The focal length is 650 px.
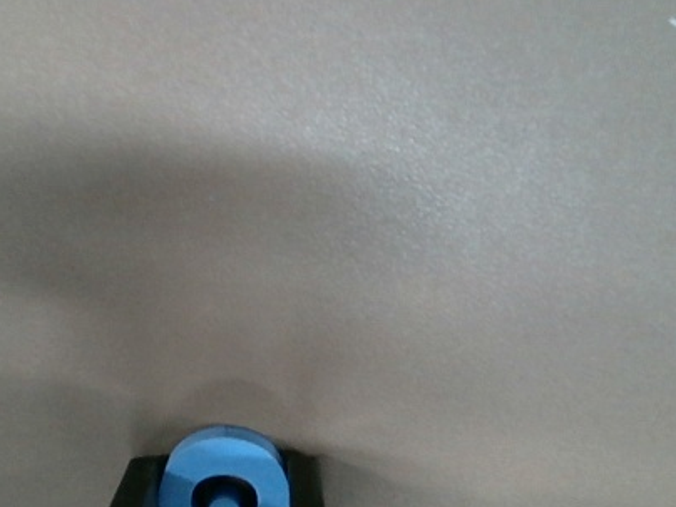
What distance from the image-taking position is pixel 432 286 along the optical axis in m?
0.15

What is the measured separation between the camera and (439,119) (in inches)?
5.86

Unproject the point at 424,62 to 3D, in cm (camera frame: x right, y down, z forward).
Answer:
(1.9, -4.2, 14.7)

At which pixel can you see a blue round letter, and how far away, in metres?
(220,494), 0.146 metres

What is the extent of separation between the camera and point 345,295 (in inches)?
5.93

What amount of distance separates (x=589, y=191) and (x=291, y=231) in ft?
0.23

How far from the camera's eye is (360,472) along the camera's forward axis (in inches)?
6.15

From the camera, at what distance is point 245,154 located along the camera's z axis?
144 millimetres

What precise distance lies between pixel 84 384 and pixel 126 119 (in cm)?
6.2

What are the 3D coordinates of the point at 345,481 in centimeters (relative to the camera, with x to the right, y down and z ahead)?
(0.2, 5.5, 15.6)

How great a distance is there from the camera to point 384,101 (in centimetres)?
14.7

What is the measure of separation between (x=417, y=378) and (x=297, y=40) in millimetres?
82

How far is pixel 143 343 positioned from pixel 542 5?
0.12 metres

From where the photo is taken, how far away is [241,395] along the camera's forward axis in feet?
0.49

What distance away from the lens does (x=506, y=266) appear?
15.5cm
